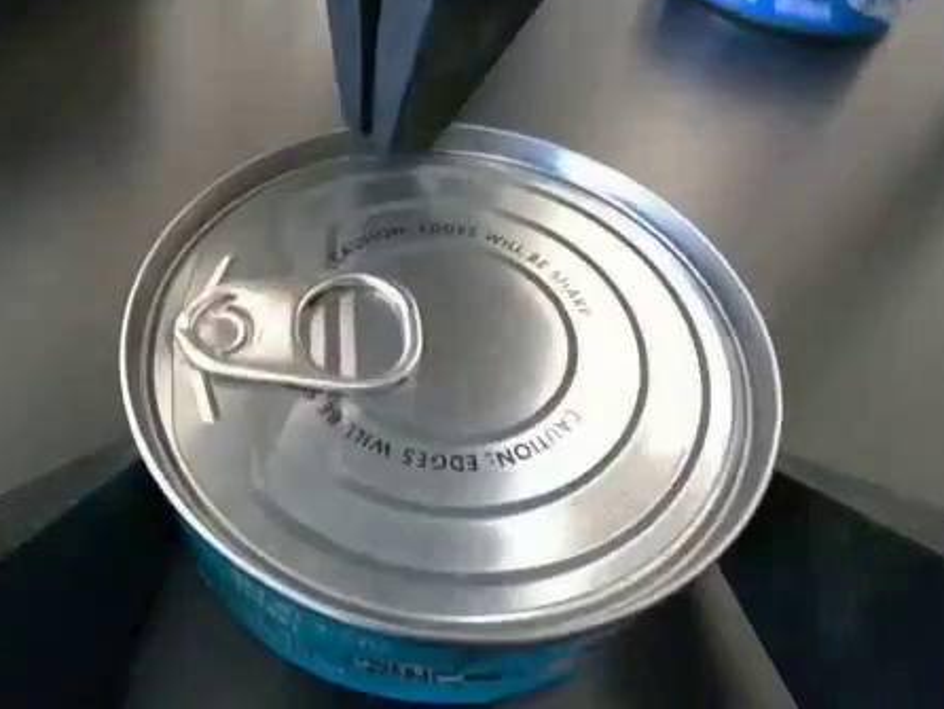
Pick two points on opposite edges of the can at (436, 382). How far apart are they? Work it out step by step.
Real size: about 7.7 cm
Edges: (265, 156), (619, 623)
Apparent size = sqrt((619 - 265)^2 + (623 - 156)^2) = 586 px
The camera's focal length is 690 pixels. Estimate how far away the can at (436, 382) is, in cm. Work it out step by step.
Depth = focal length * real size / apparent size = 690 * 7.7 / 586 = 9.1 cm
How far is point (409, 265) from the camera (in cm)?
9.3
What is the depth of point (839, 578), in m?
0.077
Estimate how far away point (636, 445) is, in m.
0.080
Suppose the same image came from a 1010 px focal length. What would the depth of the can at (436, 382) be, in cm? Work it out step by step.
Depth = focal length * real size / apparent size = 1010 * 7.7 / 586 = 13.3 cm
